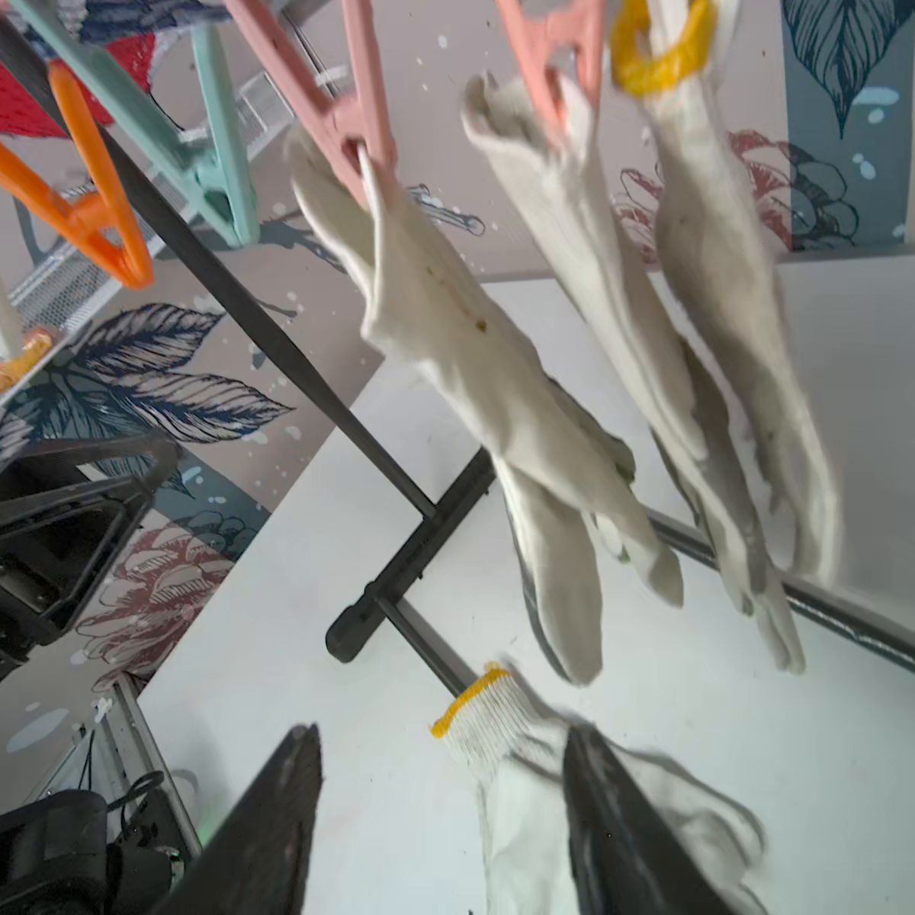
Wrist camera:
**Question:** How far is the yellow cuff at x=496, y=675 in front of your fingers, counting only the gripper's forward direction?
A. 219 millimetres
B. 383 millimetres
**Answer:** A

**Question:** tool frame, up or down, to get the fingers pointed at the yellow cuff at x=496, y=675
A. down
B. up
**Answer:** A

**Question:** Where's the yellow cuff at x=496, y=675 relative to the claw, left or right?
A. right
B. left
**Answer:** A

